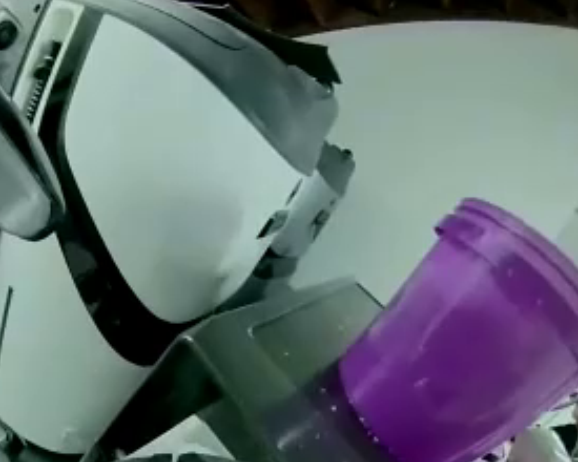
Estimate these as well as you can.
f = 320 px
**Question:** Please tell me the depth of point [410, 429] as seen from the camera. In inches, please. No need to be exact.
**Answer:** Estimated at 8 inches.

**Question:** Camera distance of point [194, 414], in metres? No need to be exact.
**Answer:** I'd say 0.17 metres.

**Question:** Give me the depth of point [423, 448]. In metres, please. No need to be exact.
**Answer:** About 0.19 metres.

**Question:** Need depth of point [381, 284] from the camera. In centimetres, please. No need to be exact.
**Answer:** Approximately 150 centimetres.

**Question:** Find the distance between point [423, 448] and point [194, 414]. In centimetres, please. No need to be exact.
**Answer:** ~16 centimetres

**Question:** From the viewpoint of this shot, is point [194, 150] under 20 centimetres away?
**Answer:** No.

